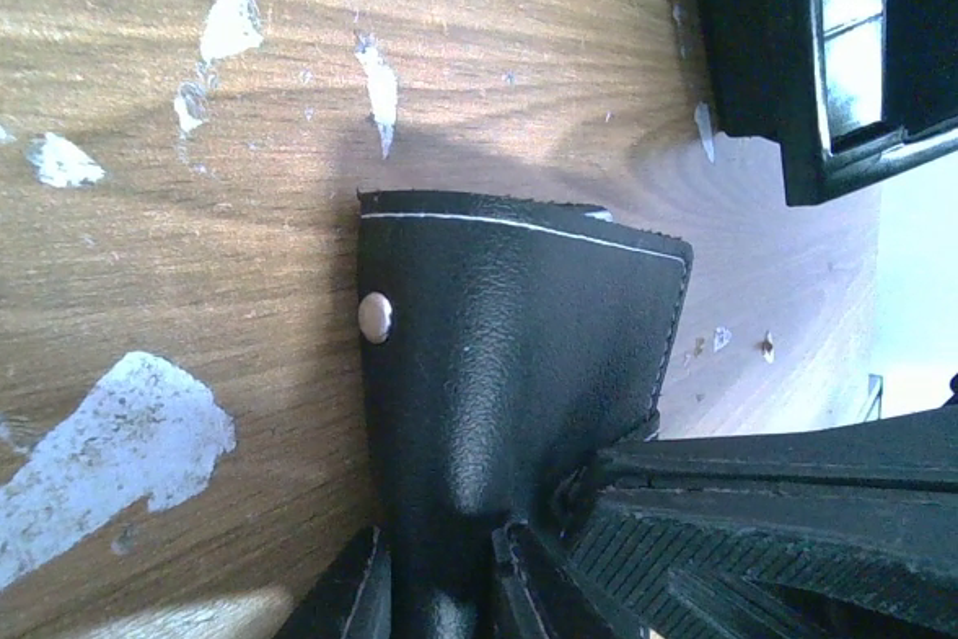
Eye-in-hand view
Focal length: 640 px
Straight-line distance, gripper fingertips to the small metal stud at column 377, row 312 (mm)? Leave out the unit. 40
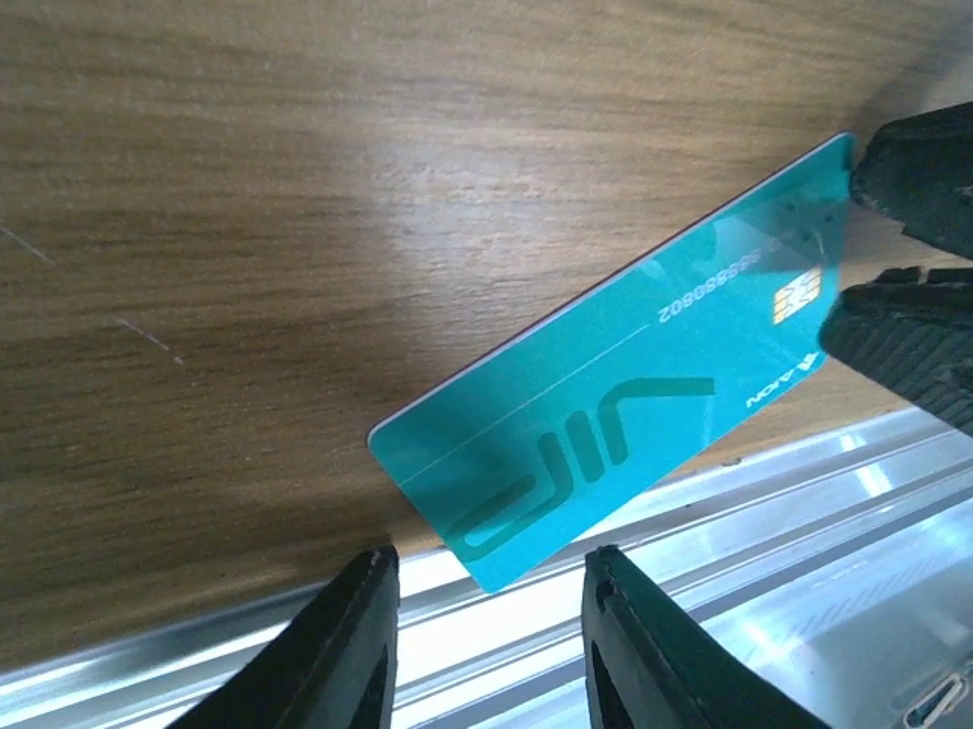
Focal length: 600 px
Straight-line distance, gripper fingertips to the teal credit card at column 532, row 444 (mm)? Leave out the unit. 23
